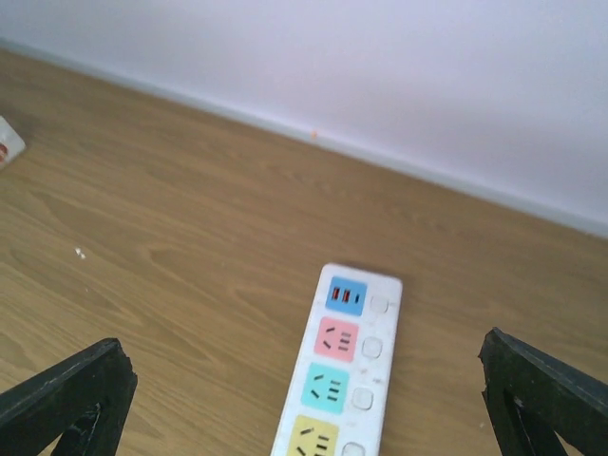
jaw tips to the blue square at pixel (347,294) forward along the gripper's axis: 0.213 m
sideways offset of the blue square at pixel (347,294) from fingertips: right by 0.038 m
